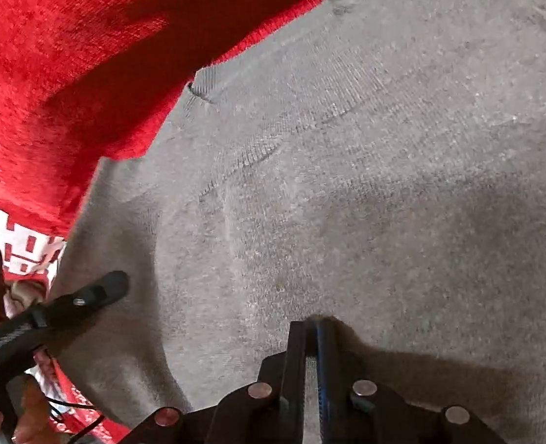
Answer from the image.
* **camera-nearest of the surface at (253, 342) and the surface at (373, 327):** the surface at (373, 327)
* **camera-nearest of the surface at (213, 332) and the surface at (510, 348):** the surface at (510, 348)
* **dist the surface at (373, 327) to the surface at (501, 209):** 7cm
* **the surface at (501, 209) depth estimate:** 8cm
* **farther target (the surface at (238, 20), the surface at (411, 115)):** the surface at (238, 20)
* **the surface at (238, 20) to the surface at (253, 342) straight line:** 21cm
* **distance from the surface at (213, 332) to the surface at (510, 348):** 14cm
